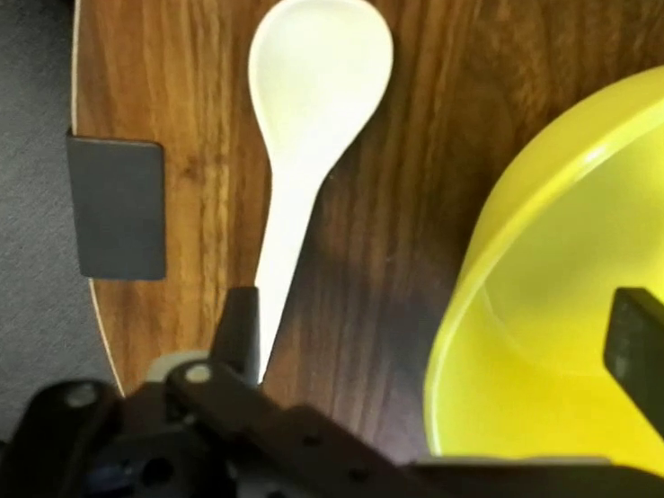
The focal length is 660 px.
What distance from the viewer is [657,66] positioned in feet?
0.628

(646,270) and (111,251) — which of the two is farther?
(646,270)

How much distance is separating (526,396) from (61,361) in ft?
3.346

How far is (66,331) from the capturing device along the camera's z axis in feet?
3.480

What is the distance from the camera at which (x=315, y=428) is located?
0.094 meters

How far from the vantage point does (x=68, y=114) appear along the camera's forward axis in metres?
0.899

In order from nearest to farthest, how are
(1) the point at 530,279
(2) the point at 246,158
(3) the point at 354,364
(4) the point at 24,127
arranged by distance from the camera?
(2) the point at 246,158 → (1) the point at 530,279 → (3) the point at 354,364 → (4) the point at 24,127

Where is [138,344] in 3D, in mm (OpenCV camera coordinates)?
(-69, 34, 234)

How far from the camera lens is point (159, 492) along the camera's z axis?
0.114 meters

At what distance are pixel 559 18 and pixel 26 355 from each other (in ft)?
3.584

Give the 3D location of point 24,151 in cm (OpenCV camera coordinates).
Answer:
(-42.4, -13.5, 89.4)

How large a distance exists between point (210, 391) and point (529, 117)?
13.3 cm

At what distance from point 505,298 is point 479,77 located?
80 mm

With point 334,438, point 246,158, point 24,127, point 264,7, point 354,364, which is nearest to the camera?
point 334,438

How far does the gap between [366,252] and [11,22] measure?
82.7cm

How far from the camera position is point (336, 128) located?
0.184 metres

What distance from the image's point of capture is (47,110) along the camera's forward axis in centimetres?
88.0

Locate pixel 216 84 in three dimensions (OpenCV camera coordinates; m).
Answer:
(-0.032, -0.046, 0.183)

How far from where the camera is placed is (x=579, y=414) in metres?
0.239

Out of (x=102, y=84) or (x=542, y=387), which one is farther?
(x=542, y=387)

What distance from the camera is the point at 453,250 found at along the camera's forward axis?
22.2 centimetres

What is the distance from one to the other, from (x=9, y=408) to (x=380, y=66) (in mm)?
1178

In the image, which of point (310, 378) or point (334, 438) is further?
point (310, 378)
